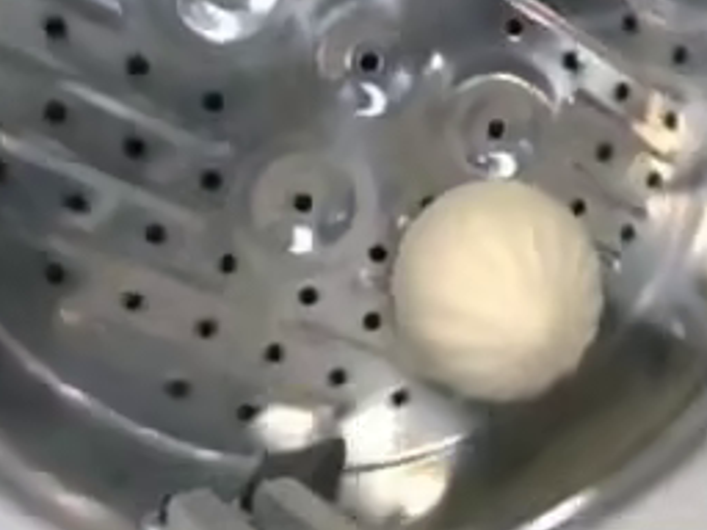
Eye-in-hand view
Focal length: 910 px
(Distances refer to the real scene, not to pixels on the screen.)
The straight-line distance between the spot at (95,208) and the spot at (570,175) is 158 mm.
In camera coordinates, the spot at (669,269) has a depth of 327 mm.
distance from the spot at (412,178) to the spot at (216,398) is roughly 98 mm
